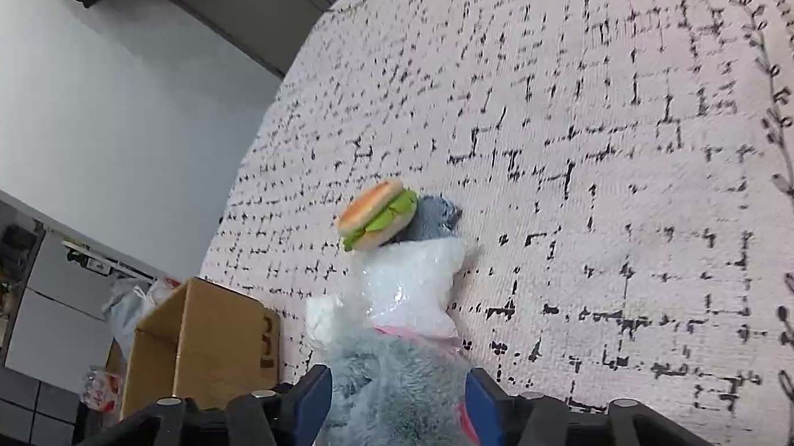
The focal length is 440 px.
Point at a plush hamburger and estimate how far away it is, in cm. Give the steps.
Position in the image: (383, 208)
Edges: (343, 241), (411, 190)
Size in pixels = √((411 − 343)² + (241 − 190)²) = 85 px
Real size ≈ 5.3 cm
Distance = focal length × real size / size in pixels = 440 × 5.3 / 85 = 27.4 cm
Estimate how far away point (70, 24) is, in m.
0.98
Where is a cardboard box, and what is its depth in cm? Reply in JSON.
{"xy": [209, 345], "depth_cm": 31.7}
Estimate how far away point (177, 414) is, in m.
0.08
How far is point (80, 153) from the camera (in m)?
1.10
